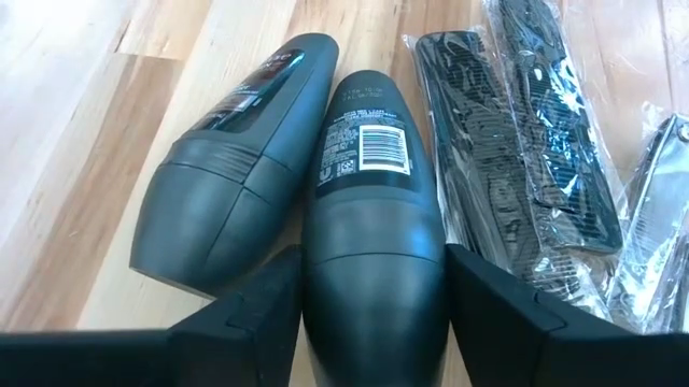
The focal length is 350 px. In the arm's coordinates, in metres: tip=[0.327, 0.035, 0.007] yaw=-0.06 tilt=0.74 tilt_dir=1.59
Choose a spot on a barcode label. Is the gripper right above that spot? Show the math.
Barcode label: at (384, 149)
Where the gripper would land: (378, 257)
Offset right in the image ≈ 0.003 m
Offset up in the image ≈ 0.030 m
Image right, in the arm's axes = (cos(yaw), sin(yaw)) = (cos(-0.06), sin(-0.06)) = (0.998, -0.060)
Image up, in the arm's axes = (-sin(yaw), cos(yaw)) = (0.060, 0.998)
Move = offset right × image right + offset up × image up = 0.003 × (0.998, -0.060) + 0.030 × (0.060, 0.998) = (0.005, 0.030) m
Goal = tip + move = (0.327, 0.035) + (0.005, 0.030) = (0.332, 0.065) m
Distance to move = √(0.005² + 0.030²) = 0.030 m
Lined up (within 0.02 m)? 0.030 ≥ 0.02, so no
